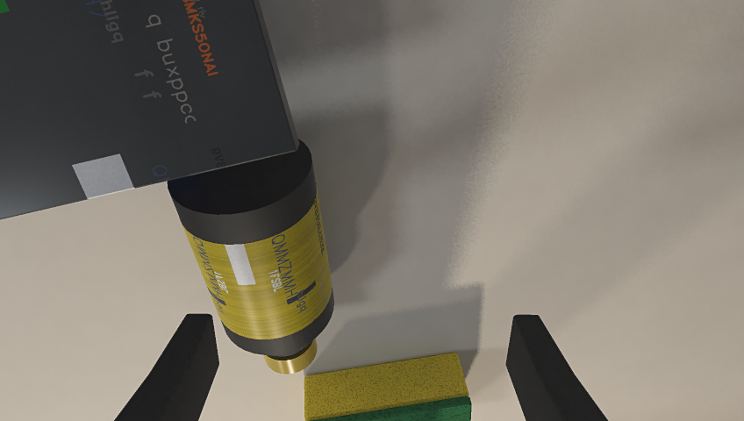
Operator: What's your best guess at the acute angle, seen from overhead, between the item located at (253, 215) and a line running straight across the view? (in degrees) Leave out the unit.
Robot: 87
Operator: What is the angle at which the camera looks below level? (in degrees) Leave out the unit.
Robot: 49
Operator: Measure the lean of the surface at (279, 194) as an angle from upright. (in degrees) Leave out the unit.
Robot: 1
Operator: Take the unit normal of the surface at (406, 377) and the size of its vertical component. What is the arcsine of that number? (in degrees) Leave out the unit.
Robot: 0
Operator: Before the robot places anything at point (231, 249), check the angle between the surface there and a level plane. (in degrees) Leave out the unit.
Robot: 10
